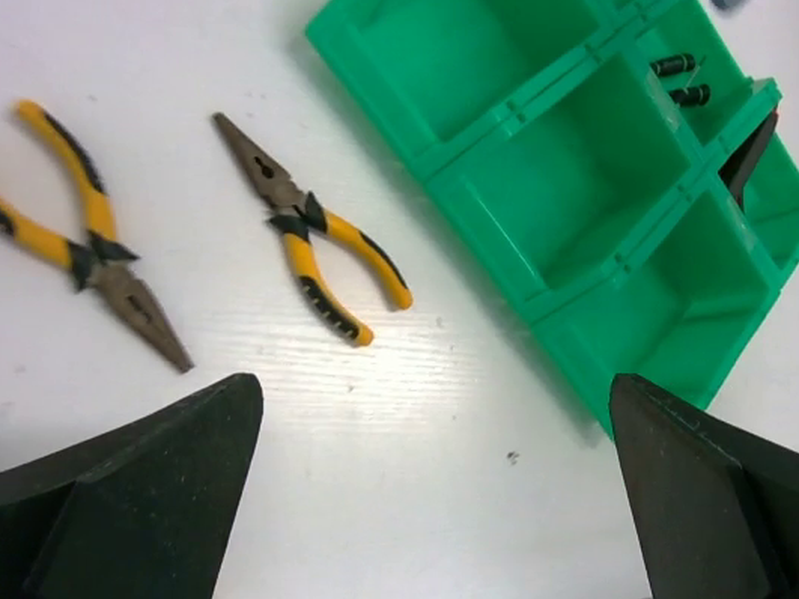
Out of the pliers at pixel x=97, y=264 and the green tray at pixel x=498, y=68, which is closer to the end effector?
It would be the pliers.
